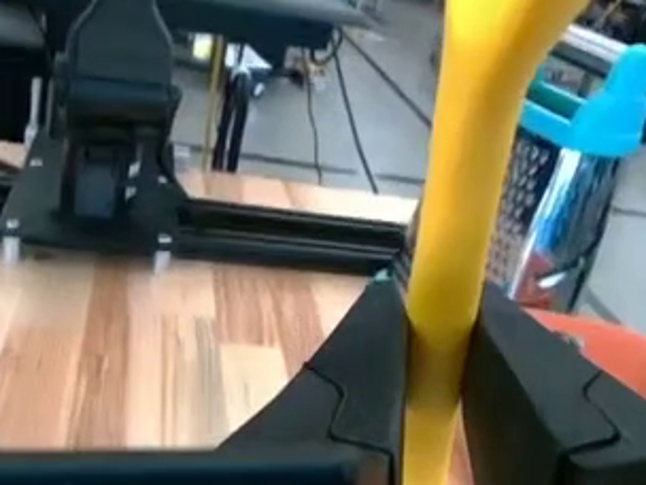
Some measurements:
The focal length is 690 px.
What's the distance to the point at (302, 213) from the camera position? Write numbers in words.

Sixty-five centimetres.

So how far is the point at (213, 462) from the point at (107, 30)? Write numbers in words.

Forty-nine centimetres.

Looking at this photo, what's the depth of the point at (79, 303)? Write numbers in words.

Forty-nine centimetres.

